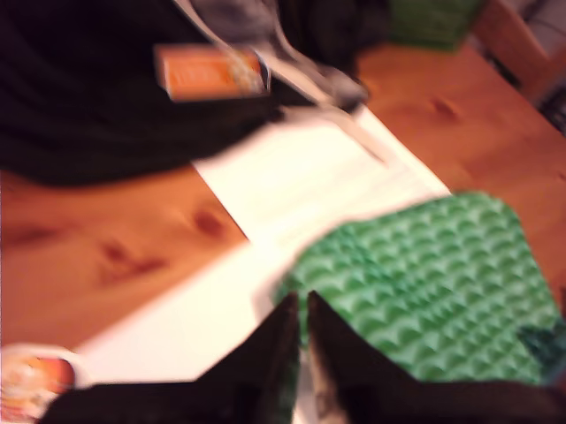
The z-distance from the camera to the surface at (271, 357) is 8.9 cm.
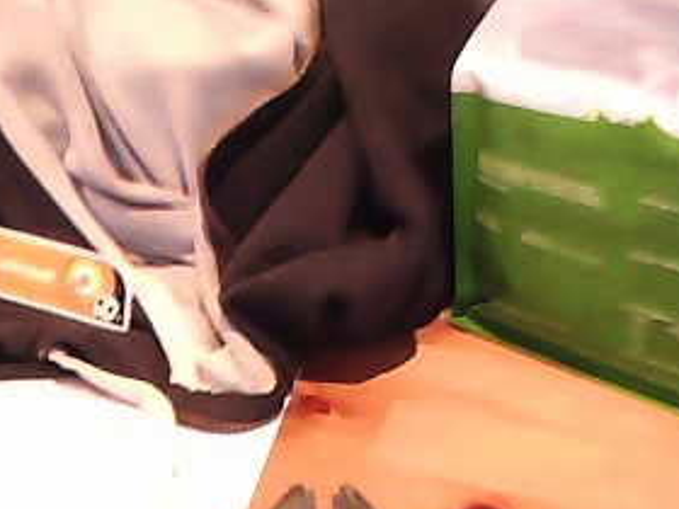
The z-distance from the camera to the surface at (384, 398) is 51.3 cm.
